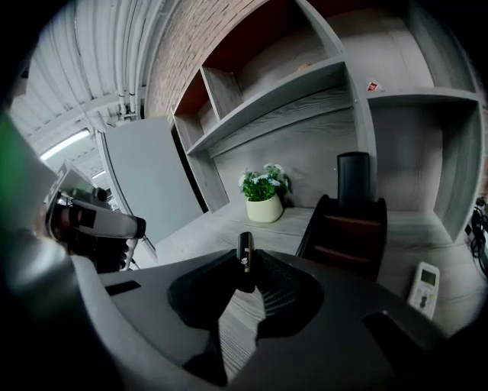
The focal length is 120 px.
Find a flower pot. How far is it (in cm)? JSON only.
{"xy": [268, 211], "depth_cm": 36.2}
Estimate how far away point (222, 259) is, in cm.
8.4
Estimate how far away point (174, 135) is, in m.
0.858
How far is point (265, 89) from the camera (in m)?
0.173
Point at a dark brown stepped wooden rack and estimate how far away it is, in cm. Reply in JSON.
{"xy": [341, 239], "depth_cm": 13.5}
